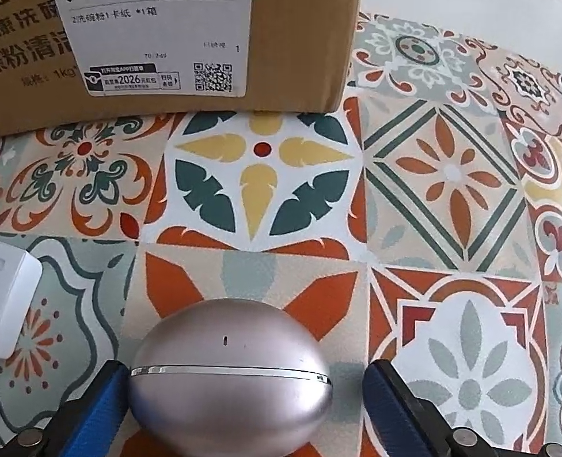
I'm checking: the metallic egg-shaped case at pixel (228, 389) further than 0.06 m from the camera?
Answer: Yes
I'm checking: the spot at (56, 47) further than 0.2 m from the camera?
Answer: No
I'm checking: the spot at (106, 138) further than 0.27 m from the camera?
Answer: No
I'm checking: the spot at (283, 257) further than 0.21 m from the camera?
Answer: No
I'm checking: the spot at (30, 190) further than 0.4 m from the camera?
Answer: No
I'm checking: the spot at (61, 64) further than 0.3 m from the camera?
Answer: No
